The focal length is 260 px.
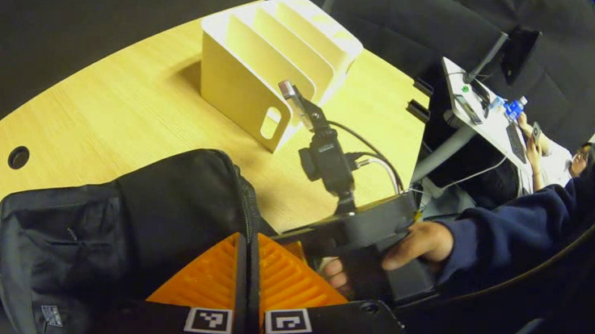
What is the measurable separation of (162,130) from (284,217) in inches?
11.37

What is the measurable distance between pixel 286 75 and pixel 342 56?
19.6 centimetres

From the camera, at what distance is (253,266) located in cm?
11.2

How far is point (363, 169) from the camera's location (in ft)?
1.88

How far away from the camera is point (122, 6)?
34.4 centimetres

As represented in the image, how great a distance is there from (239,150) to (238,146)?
1.0 centimetres

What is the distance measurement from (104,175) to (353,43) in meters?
0.64

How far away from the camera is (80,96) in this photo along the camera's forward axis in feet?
1.22

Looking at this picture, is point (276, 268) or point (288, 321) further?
point (276, 268)

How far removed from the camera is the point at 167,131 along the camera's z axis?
42.9 centimetres

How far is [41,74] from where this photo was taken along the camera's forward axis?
29.4cm

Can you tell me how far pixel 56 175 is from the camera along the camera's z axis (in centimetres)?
29.8

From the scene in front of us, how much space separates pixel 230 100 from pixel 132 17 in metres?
0.34

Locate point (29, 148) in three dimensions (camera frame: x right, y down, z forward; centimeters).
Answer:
(-48.9, -2.1, 28.3)

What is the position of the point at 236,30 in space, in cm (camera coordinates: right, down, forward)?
(-10.3, -29.0, 40.9)

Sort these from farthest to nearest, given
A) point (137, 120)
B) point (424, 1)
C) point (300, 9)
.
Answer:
point (424, 1)
point (300, 9)
point (137, 120)

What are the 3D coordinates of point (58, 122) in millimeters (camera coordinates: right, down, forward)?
(-455, -86, 332)

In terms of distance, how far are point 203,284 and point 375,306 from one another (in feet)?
0.22

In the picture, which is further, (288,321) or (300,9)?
(300,9)

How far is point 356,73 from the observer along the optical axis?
2.346ft

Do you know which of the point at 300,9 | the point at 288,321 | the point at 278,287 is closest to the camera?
the point at 288,321

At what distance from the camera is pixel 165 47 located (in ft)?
1.70

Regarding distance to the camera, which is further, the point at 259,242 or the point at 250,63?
the point at 250,63
